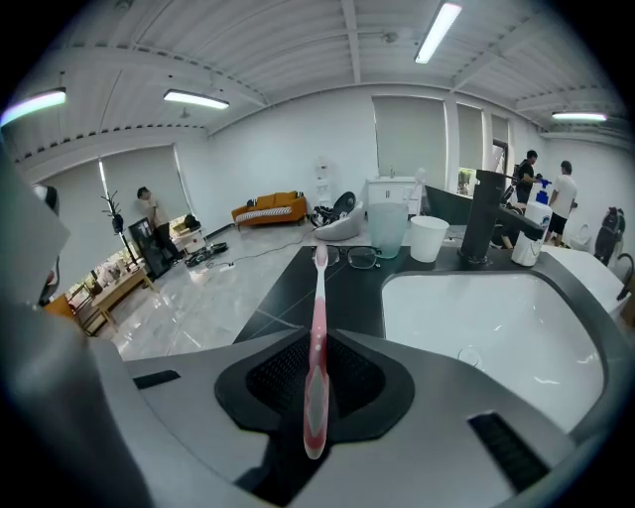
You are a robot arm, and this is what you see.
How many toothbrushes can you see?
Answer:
There is one toothbrush.
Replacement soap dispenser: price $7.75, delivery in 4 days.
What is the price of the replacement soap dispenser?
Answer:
$7.75
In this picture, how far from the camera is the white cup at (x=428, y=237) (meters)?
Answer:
~0.23m
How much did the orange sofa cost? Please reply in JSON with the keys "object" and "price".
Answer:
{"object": "orange sofa", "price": "can't tell from the photo"}
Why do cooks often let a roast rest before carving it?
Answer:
Resting helps the meat hold on to its juices, so less runs out when it is cut.
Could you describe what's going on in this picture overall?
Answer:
A wide, fisheye view shows a bright room with white walls, a shiny tiled floor and long ceiling lights. In front is a dark countertop with a sink, a black faucet, cups and a pair of glasses, with a pink and white toothbrush in the foreground. Further back there are an orange sofa and several people standing around the room.
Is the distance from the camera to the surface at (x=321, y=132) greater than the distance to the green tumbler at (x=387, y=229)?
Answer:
yep
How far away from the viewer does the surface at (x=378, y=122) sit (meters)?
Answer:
~2.25m
